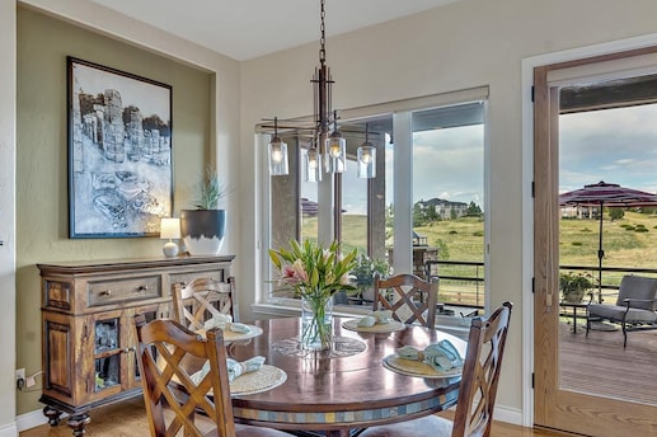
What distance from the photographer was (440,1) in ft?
11.1

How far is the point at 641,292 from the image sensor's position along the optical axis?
2.77m

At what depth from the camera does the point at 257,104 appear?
4466 millimetres

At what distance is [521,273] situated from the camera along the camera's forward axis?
3.09m

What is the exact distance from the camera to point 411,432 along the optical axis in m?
1.83

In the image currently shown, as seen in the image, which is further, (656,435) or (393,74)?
(393,74)

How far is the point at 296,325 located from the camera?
2.62m

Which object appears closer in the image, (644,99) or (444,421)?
(444,421)

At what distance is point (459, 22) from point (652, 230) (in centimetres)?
191

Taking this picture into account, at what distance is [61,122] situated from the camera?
3320mm

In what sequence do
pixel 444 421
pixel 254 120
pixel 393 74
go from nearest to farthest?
pixel 444 421, pixel 393 74, pixel 254 120

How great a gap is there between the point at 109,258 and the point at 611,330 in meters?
3.57

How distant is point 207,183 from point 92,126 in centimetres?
112

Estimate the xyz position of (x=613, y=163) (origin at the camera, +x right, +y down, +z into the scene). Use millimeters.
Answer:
(1786, -346, 2880)

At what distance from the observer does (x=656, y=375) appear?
2.68 metres

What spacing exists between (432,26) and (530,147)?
3.95 feet

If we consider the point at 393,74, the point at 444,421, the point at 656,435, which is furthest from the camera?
the point at 393,74

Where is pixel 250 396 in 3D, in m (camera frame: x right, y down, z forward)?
(-0.26, 0.60, 1.51)

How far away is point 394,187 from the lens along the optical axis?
147 inches

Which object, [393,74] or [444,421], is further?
[393,74]

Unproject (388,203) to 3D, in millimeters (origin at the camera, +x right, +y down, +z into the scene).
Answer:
(495, -120, 3791)

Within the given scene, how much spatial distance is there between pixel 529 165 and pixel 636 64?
2.70 feet

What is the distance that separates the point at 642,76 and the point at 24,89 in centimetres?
397
